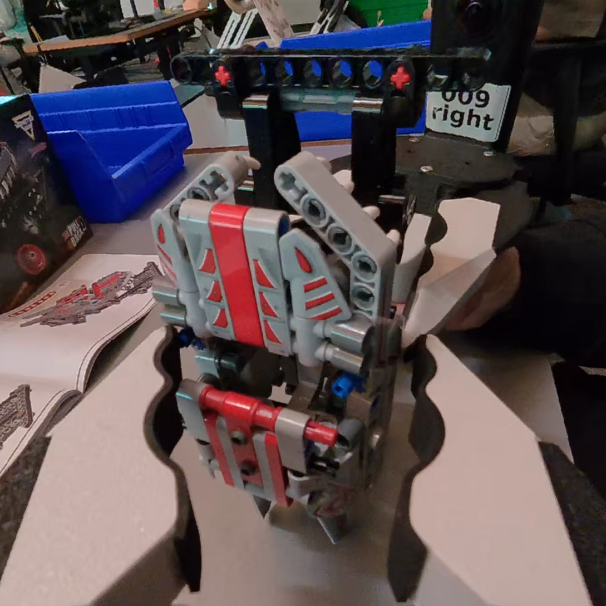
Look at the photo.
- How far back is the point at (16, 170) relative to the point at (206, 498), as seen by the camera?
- 203 millimeters
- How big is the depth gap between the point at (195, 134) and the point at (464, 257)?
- 656 millimeters
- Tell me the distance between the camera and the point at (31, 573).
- 59 millimeters
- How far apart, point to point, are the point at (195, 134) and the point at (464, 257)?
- 748 millimeters
